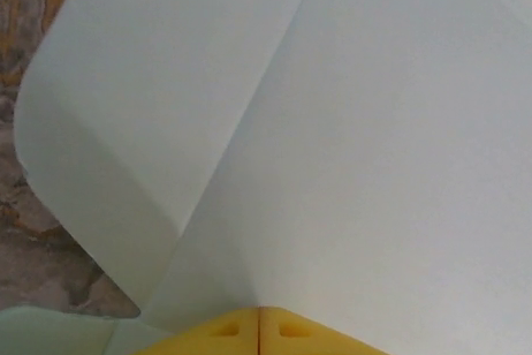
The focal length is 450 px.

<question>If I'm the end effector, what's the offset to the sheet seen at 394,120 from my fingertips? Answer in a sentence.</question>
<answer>It's 32 millimeters right, 36 millimeters up and 30 millimeters forward.</answer>
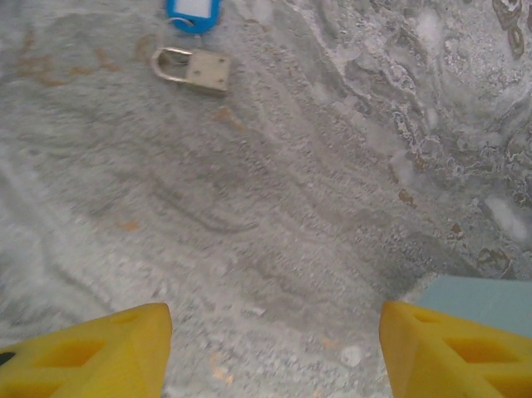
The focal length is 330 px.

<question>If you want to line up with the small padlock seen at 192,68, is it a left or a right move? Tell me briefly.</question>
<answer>Left, that's it.</answer>
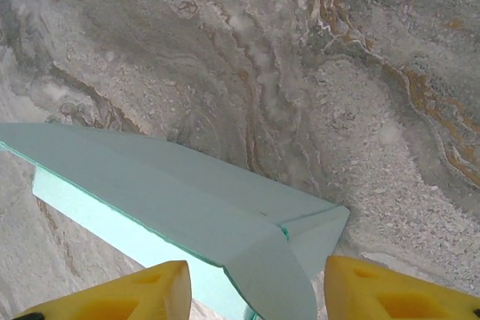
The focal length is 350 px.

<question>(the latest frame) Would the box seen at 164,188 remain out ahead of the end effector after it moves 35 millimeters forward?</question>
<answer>Yes</answer>
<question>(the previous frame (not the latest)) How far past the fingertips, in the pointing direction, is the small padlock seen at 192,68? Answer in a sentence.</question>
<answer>The small padlock seen at 192,68 is 79 millimeters ahead.</answer>
